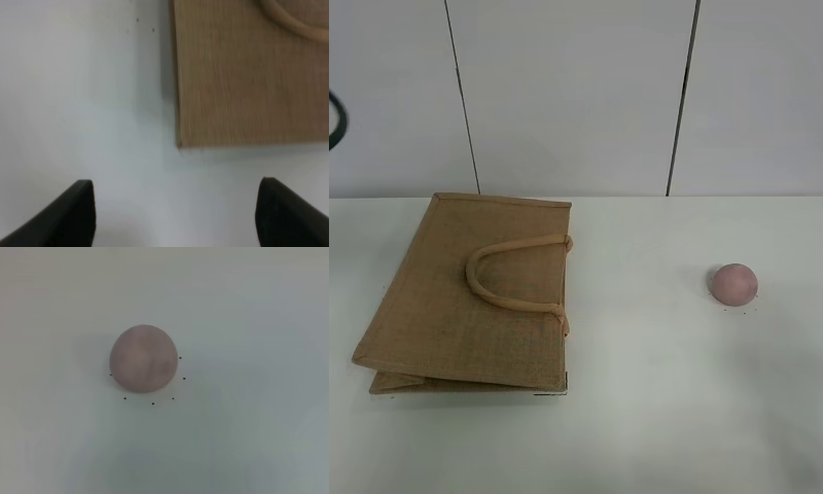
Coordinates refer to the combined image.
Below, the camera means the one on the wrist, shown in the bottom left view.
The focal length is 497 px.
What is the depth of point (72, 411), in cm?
47.4
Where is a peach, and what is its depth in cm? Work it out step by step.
Pixel: (144, 355)
Edge pixels: (110, 359), (177, 359)
Apparent size = 177 - 110 = 67 px
Physical size ~ 6.5 cm
Depth = focal length * physical size / apparent size = 497 * 6.5 / 67 = 48.2 cm
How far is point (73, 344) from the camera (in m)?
0.54
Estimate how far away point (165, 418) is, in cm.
47.3
